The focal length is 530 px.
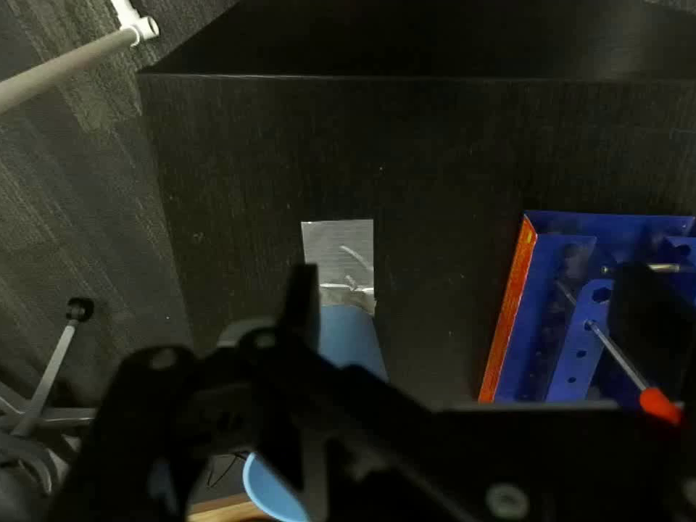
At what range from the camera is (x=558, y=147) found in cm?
33.3

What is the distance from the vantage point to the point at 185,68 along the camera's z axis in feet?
1.103

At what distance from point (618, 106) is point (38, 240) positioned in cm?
156.0

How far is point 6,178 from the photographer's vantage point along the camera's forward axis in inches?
56.25

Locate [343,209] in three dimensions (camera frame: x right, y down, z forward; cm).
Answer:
(-0.3, -3.4, 35.9)

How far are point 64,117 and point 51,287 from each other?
515 mm

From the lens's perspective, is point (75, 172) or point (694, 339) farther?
point (75, 172)

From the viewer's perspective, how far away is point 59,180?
1417 mm

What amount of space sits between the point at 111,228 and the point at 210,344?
1.186m

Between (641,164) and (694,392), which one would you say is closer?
(694,392)

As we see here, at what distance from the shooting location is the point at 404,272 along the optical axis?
15.00 inches

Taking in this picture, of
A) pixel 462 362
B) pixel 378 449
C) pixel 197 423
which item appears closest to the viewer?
pixel 378 449

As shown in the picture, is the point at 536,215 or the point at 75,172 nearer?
the point at 536,215

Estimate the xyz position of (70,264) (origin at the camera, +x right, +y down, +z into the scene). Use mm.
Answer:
(-770, 11, 1538)

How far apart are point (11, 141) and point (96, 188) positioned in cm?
22.0

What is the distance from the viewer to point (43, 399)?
5.118 ft

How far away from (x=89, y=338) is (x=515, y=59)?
1.619m

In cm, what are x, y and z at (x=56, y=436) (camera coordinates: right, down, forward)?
(-85.8, 52.2, 163.2)

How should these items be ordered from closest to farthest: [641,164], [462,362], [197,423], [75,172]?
[197,423] < [641,164] < [462,362] < [75,172]

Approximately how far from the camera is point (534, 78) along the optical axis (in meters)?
0.320

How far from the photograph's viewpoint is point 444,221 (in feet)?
1.177

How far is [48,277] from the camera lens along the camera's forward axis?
156.5 centimetres

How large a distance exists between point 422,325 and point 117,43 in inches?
39.66
